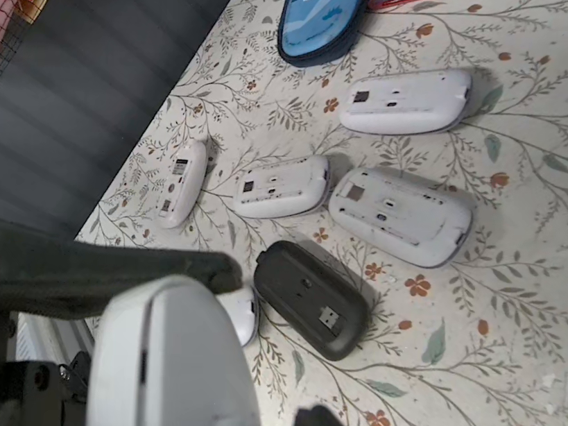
i need the depth for point (290, 145)
Answer in centimetres. Return JSON.
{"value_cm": 52.2}
Point (152, 215) closer than 20 cm to the lens? Return JSON.
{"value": false}
Which has more distance from the camera: point (282, 157) or point (353, 231)? Return JSON.
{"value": "point (282, 157)"}
So how far away from us is point (486, 124) in this picture, in centimetres? Return JSON.
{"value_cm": 42.1}
the depth at point (441, 131), in centimetres? Return JSON.
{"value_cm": 43.5}
